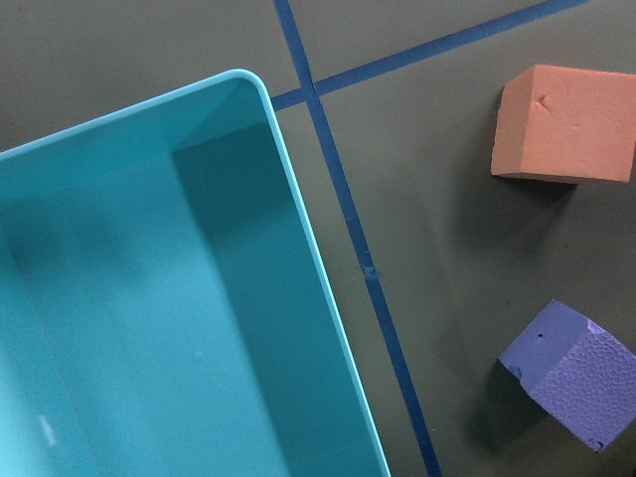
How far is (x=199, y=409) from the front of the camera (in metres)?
0.358

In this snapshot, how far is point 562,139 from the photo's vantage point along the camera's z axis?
26.7cm

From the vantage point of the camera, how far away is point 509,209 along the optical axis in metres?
0.329

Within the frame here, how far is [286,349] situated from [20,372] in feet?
0.633

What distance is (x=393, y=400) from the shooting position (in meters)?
0.350

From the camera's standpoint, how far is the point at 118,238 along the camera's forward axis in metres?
0.345

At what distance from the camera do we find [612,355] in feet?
0.919

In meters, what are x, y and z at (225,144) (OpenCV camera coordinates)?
(-0.067, -0.070, 0.333)

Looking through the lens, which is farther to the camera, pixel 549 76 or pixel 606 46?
pixel 606 46

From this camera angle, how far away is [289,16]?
322 millimetres

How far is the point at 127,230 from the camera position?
1.128ft

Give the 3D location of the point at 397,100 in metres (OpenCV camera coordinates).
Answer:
(0.055, -0.099, 0.324)

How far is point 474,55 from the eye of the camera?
1.044 ft

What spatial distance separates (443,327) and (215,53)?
258 mm

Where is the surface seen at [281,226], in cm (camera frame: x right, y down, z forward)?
(-2.7, -1.1, 33.8)

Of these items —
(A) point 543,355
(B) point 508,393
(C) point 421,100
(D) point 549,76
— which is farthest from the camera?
(B) point 508,393

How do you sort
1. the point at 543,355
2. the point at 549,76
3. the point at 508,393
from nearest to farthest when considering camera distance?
1. the point at 549,76
2. the point at 543,355
3. the point at 508,393

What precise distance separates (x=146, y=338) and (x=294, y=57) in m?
0.235

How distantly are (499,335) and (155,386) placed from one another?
0.263 metres

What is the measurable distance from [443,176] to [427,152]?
2.0 cm

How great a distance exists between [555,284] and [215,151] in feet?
0.866

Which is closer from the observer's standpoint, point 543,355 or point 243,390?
point 543,355
